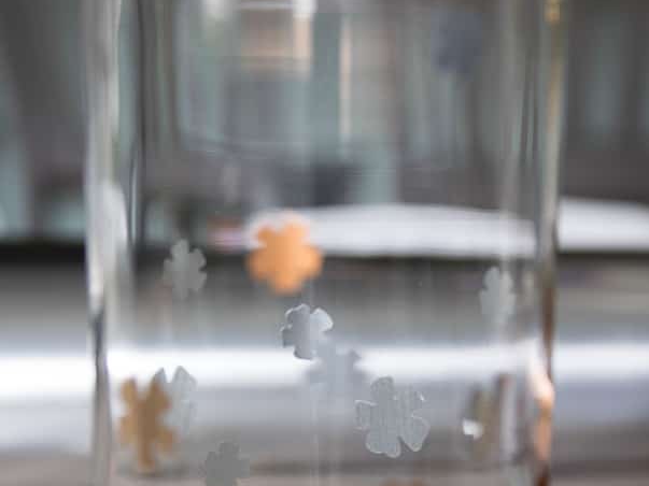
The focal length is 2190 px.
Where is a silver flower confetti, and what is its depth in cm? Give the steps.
Position in the image: (392, 418)
Edges: (378, 380), (400, 453)
Span in the image = sqrt((400 - 378)^2 + (453 - 380)^2) = 76 px
Actual span ≈ 1.6 cm
Distance from the camera = focal length * actual span / span in the image = 2190 * 1.6 / 76 = 46.1 cm
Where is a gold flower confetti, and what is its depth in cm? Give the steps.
Position in the image: (145, 423)
Edges: (135, 380), (151, 472)
Span in the image = sqrt((151 - 135)^2 + (472 - 380)^2) = 93 px
Actual span ≈ 2.0 cm
Distance from the camera = focal length * actual span / span in the image = 2190 * 2.0 / 93 = 47.1 cm
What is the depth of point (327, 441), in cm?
48.5
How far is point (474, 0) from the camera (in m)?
0.44
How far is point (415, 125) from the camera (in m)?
0.45
